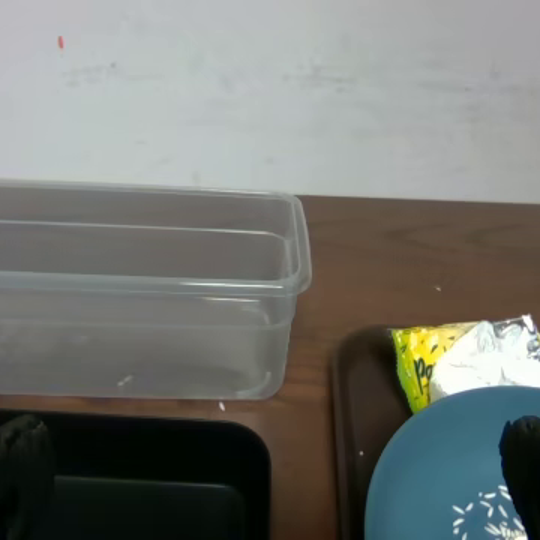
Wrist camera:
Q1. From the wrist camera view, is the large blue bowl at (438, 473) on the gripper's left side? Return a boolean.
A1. False

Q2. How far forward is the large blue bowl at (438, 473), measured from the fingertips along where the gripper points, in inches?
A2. The large blue bowl at (438, 473): 4.5 inches.

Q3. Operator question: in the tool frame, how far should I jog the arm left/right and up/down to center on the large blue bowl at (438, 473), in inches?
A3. You'd move 3.4 inches to the right and 5.4 inches down.

